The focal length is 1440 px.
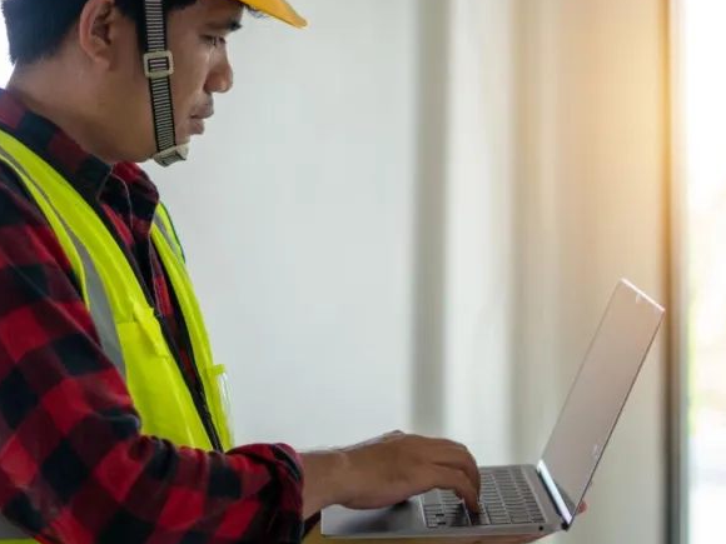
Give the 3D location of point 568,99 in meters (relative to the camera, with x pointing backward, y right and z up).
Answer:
(-4.09, 0.59, 0.49)

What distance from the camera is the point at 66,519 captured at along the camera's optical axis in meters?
1.08

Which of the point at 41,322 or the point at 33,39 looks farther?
the point at 33,39

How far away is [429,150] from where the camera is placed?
367cm

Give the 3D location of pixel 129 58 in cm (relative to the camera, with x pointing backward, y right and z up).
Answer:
(-130, -21, 19)

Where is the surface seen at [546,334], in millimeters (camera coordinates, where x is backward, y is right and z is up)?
(-3999, 509, -173)

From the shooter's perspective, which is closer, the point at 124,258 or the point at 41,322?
the point at 41,322

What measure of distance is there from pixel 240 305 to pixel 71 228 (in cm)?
185

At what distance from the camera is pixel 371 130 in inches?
137

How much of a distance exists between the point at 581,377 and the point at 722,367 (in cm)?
212

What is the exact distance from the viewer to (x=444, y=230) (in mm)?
3648

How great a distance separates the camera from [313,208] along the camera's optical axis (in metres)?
3.29

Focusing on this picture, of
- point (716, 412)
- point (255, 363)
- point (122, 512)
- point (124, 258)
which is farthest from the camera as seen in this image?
point (716, 412)

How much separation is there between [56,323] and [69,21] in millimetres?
338

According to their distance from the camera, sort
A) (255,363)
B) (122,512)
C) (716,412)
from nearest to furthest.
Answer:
(122,512)
(255,363)
(716,412)

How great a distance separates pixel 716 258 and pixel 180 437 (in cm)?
291

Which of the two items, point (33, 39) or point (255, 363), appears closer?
point (33, 39)

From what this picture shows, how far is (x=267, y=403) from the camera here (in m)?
3.14

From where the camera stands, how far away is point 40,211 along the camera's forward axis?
117 centimetres

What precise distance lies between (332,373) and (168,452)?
2.24m

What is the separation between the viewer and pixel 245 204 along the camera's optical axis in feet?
10.1

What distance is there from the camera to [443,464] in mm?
1289

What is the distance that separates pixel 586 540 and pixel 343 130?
146 cm
